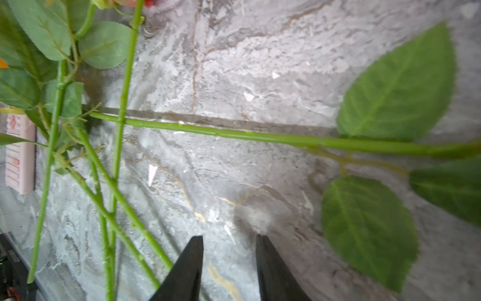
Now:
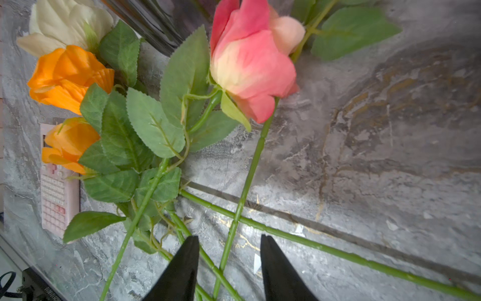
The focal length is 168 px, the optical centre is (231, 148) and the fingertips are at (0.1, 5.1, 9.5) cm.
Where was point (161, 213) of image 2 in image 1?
[71, 133]
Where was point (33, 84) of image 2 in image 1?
out of view
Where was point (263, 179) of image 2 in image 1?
[153, 85]
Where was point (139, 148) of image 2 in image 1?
[39, 58]
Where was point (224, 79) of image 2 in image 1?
out of view
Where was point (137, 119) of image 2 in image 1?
[25, 19]
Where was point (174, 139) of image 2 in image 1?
[60, 40]
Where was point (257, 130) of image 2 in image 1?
[149, 39]
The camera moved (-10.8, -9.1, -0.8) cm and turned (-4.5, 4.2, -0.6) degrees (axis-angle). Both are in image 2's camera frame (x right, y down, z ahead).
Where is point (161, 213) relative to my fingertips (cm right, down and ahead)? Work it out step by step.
Match in image 1: (71, 133)
Lens distortion: small
Without the rotation = (71, 133) rotated by (4.5, -4.2, 0.6) degrees = (44, 116)
Parallax in x = 44 - 161 = -117 px
Pixels from centre = 44 - 231 = -187 px
Depth = (focal length * move right - pixels from centre * move ahead) / parallax = (168 * (-10.8) - (-187) * (-0.8)) / (-117) = (-1814.4 - 149.6) / (-117) = -1964 / (-117) = 16.8 cm
Right of the camera ~ -7.0 cm
Down from the camera ~ 6.0 cm
Offset = (right, down, depth) - fingertips = (-7.0, 6.0, 16.8) - (0.1, 5.1, 9.5) = (-7.1, 0.9, 7.3) cm
Between the fingers? no
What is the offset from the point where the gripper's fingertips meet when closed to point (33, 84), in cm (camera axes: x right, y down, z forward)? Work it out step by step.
Match in image 1: out of view, so can't triangulate
Depth by eye ~ 14.8 cm
Right of the camera ~ -17.4 cm
Down from the camera ~ -5.3 cm
Offset = (right, down, depth) - fingertips = (-17.4, -5.3, 14.8) - (0.1, 5.1, 9.5) = (-17.5, -10.4, 5.3) cm
Between the fingers? no
